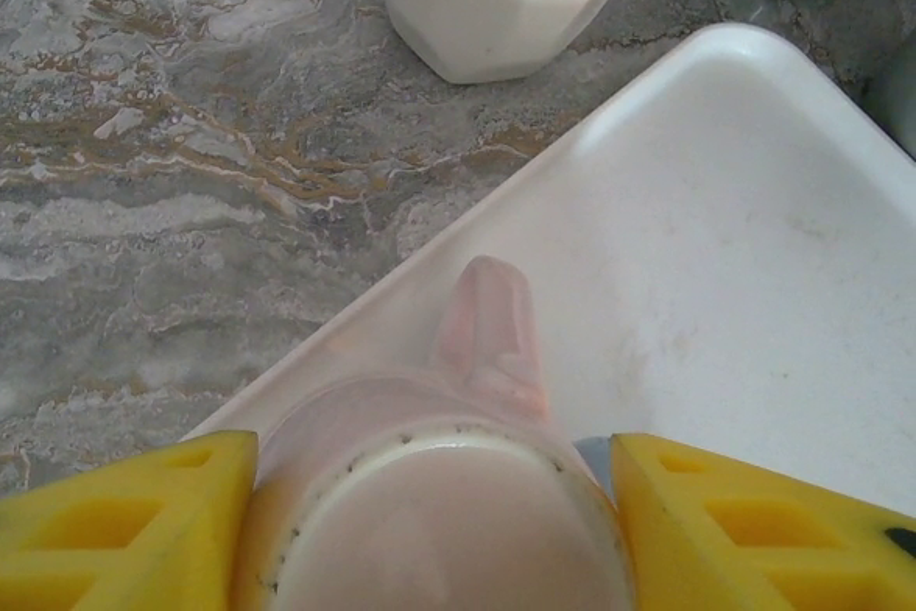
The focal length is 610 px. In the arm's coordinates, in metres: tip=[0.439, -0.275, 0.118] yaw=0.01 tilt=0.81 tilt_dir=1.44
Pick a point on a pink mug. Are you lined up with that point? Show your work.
Pink mug: at (447, 558)
Going straight down, the gripper lands at: (433, 467)
Offset right in the image ≈ 0.001 m
Offset up in the image ≈ -0.012 m
Image right, in the arm's axes = (cos(yaw), sin(yaw)) = (cos(0.01), sin(0.01)) = (1.000, 0.010)
Image up, in the arm's axes = (-sin(yaw), cos(yaw)) = (-0.010, 1.000)
Move = offset right × image right + offset up × image up = 0.001 × (1.000, 0.010) + (-0.012) × (-0.010, 1.000) = (0.001, -0.012) m
Target = tip + move = (0.439, -0.275) + (0.001, -0.012) = (0.440, -0.287) m
Length of the move = √(0.001² + (-0.012)²) = 0.012 m
Lined up (within 0.02 m)? 0.012 < 0.02, so yes
